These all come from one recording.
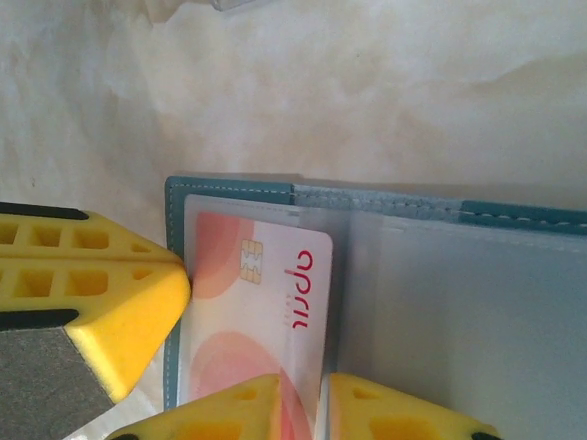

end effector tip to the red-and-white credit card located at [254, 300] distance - 1.1 in
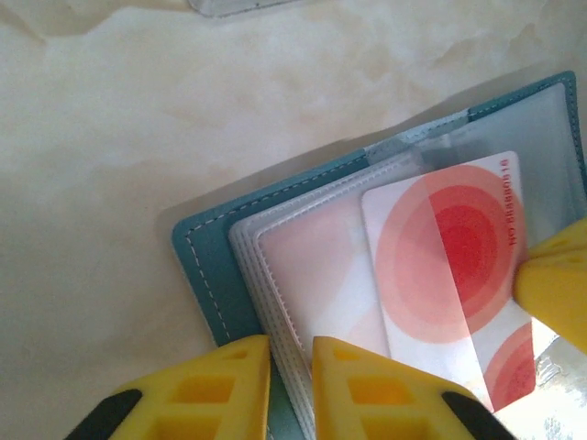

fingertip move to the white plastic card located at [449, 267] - right 1.9 in, up 0.5 in, forward 0.8 in
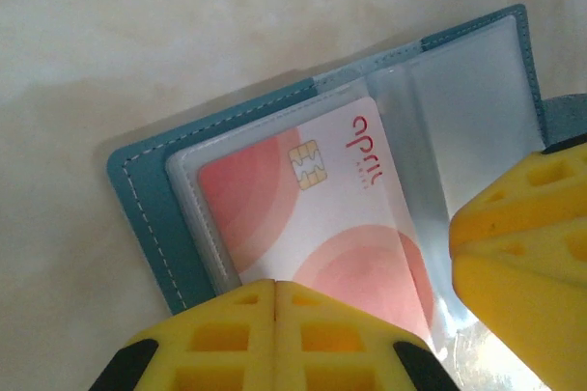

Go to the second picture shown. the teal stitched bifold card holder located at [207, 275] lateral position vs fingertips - left 0.8 in
